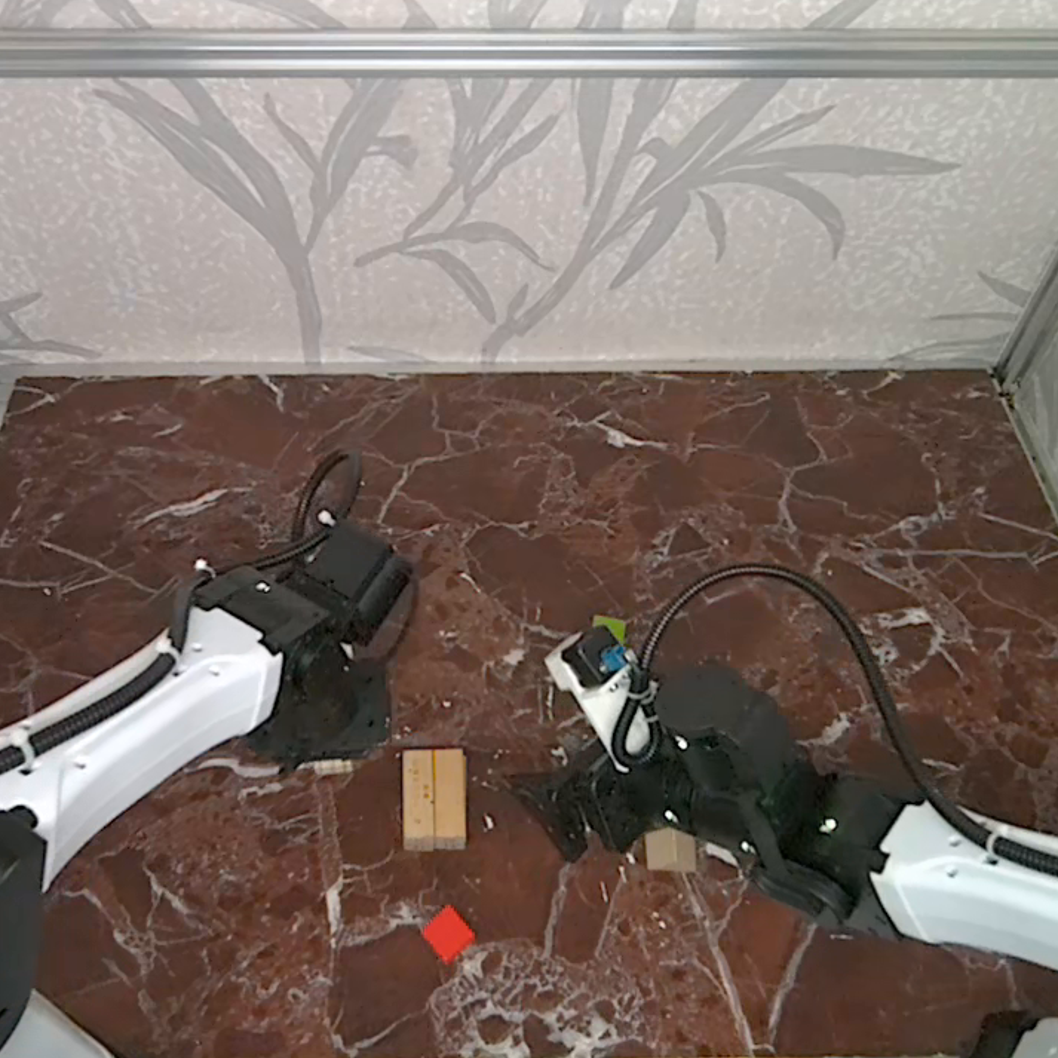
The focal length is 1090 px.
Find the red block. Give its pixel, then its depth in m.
(448, 932), 0.849 m
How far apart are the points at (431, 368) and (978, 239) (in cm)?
60.8
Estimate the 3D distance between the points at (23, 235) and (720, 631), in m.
0.809
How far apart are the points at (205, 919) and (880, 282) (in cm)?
93.8
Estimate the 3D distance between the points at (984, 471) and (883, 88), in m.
0.415
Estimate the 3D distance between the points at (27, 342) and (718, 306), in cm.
79.0
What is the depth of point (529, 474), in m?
1.153
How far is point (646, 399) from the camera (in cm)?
122.5
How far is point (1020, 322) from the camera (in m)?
1.227
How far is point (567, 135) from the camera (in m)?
1.063
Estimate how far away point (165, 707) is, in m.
0.538
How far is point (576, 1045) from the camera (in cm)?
80.0
